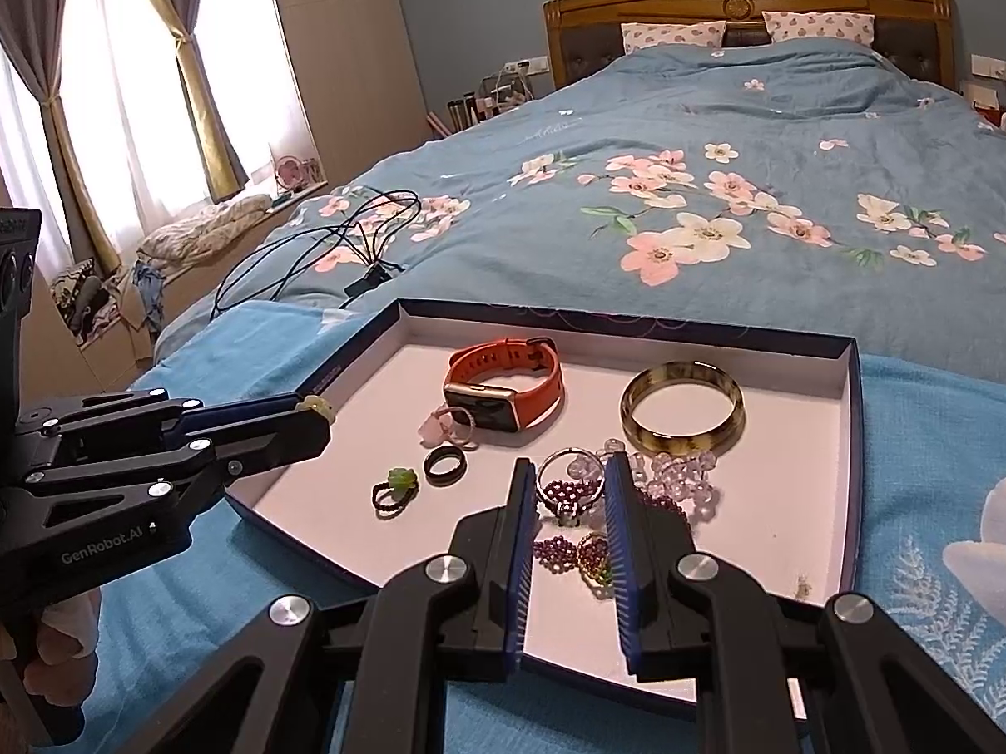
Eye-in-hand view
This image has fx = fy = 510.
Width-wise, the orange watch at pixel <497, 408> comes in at 6.3 cm.
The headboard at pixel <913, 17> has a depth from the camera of 130.6 cm.
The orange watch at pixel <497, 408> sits 25.7 cm from the camera.
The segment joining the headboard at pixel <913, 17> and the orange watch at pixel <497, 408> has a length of 215.1 cm.
